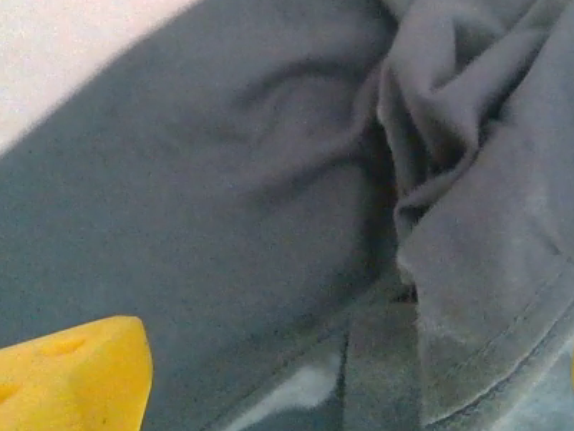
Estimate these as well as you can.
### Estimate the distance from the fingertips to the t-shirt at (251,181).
About 118 mm.

